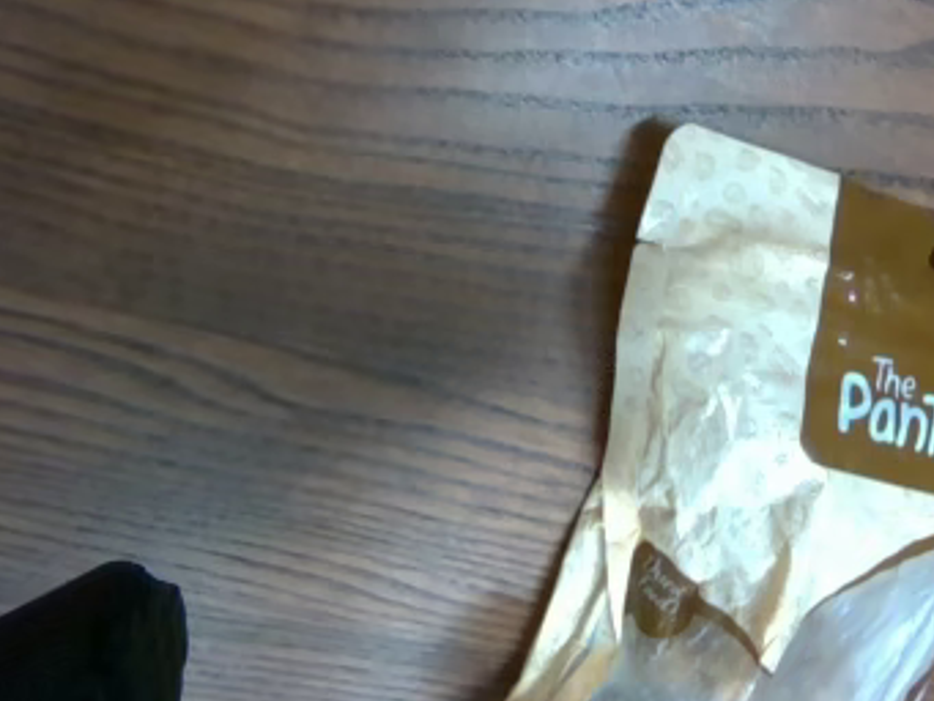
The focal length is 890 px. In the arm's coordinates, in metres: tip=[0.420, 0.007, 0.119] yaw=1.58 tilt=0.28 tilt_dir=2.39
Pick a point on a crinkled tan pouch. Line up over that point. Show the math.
Crinkled tan pouch: pixel (869, 357)
Going straight down, the gripper lands at: (487, 310)
Error right in the picture: about 0.083 m
Error up in the picture: about -0.005 m
Picture right, in the arm's axes = (cos(yaw), sin(yaw)) = (cos(1.58), sin(1.58)) = (-0.009, 1.000)
Picture up, in the arm's axes = (-sin(yaw), cos(yaw)) = (-1.000, -0.009)
Move = error right * picture right + error up * picture up = 0.083 * (-0.009, 1.000) + (-0.005) * (-1.000, -0.009) = (0.004, 0.083) m
Target = tip + move = (0.420, 0.007) + (0.004, 0.083) = (0.424, 0.090) m
Distance to move = sqrt(0.004^2 + 0.083^2) = 0.083 m
Lined up before moving (within 0.02 m)? 0.083 >= 0.02, so no
